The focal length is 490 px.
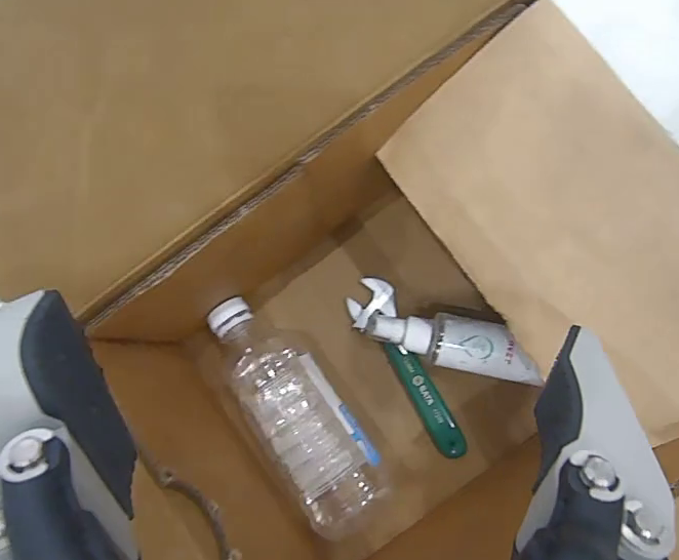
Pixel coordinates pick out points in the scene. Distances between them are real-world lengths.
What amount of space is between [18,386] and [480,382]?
30.3cm

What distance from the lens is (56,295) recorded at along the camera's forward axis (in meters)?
0.105

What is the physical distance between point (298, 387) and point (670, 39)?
430 mm

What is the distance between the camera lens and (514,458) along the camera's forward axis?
31.6cm

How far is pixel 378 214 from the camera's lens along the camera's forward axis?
0.352 meters

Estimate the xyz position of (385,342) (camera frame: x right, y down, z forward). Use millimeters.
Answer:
(30, 41, 322)

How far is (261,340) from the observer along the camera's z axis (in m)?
0.336

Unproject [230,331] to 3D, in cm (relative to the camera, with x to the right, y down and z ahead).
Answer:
(-7.2, 3.4, 32.0)

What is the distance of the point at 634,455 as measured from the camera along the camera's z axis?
0.294 feet

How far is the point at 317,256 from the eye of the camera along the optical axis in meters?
0.352

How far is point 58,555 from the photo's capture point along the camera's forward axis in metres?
0.061

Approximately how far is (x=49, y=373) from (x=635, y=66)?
1.628 ft

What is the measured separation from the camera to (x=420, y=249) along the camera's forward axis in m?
0.345

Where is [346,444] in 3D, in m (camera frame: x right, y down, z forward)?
(0.004, 0.108, 0.317)

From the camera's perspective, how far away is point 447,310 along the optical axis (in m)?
0.339
